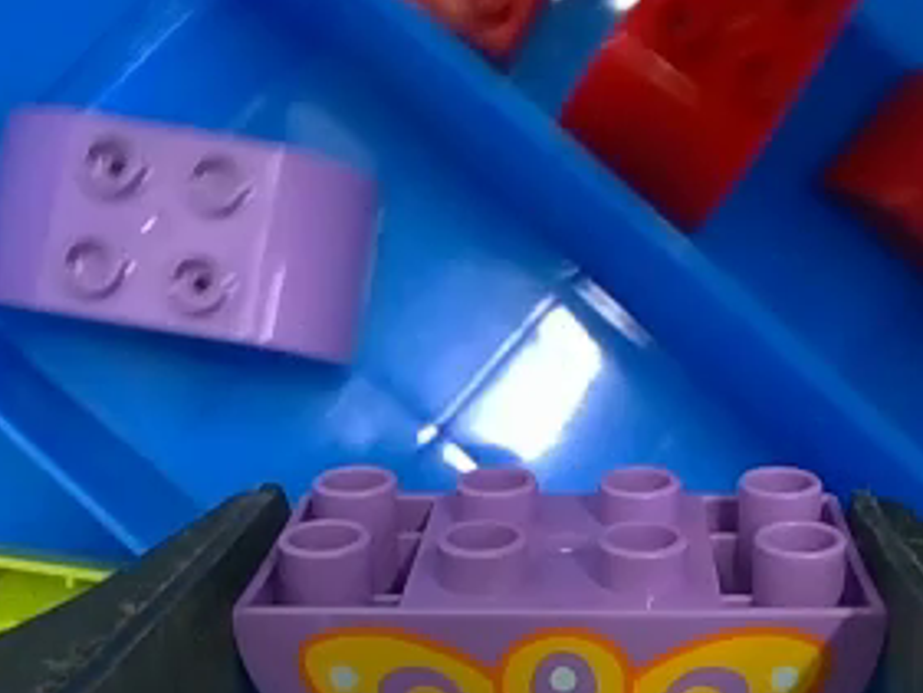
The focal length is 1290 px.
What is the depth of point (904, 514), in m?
0.137
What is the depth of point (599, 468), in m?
0.246
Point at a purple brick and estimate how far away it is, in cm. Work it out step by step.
Pixel: (123, 218)
Endpoints: (163, 328), (196, 131)
Span in pixels = √((196 - 163)² + (328 - 131)²) = 200 px
True span ≈ 3.1 cm
Depth = focal length × true span / span in pixels = 1290 × 3.1 / 200 = 20.0 cm
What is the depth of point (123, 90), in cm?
23.8
